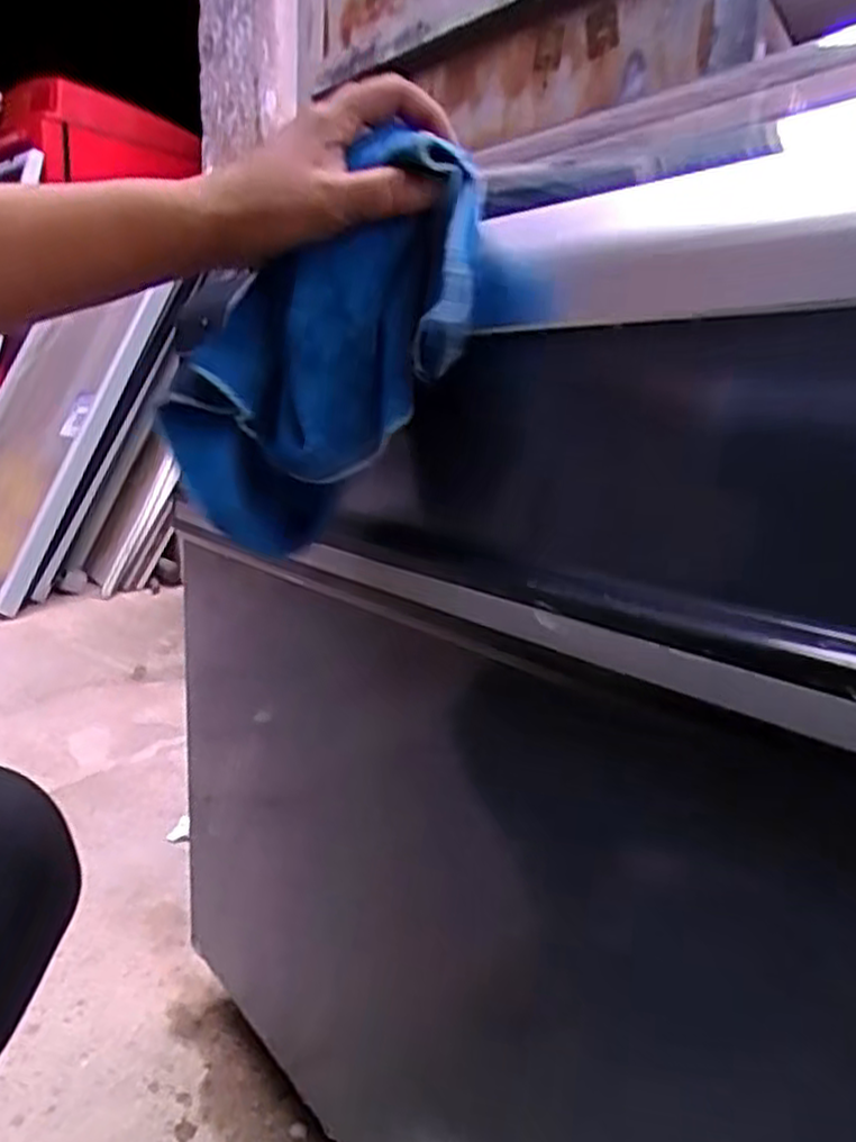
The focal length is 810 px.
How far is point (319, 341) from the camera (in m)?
0.401
